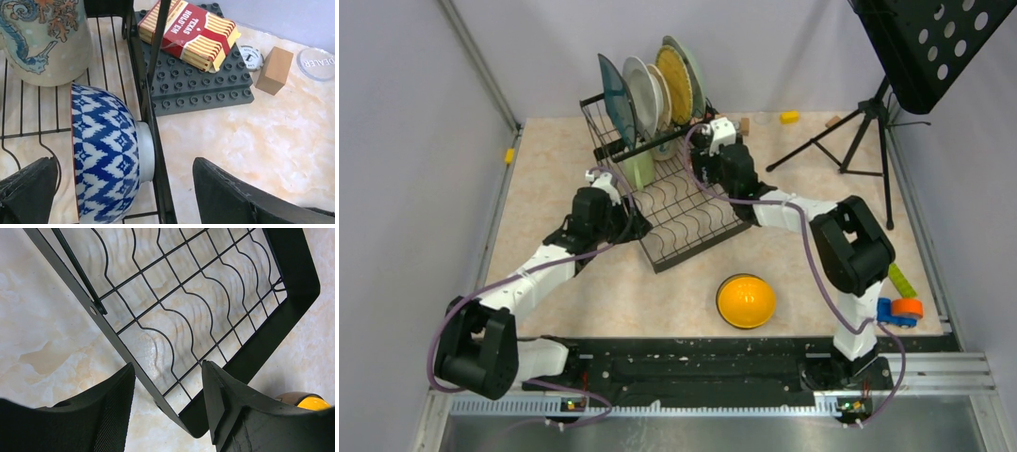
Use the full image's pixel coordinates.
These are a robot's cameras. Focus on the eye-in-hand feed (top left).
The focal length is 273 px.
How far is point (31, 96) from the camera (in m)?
0.29
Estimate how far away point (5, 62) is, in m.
0.30
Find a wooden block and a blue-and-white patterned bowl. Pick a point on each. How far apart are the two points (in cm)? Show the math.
Wooden block: at (276, 71), depth ≈ 31.2 cm
Blue-and-white patterned bowl: at (106, 156), depth ≈ 16.4 cm
Gap across the image ≈ 20.0 cm
Depth gap = 31.2 − 16.4 = 14.8 cm
Total distance = √(gap across the image² + depth gap²) = √(20.0² + 14.8²) = 24.9 cm
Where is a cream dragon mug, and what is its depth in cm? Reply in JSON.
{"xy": [39, 23], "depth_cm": 21.5}
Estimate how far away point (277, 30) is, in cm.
36.3
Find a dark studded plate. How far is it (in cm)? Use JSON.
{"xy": [196, 83], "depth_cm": 30.0}
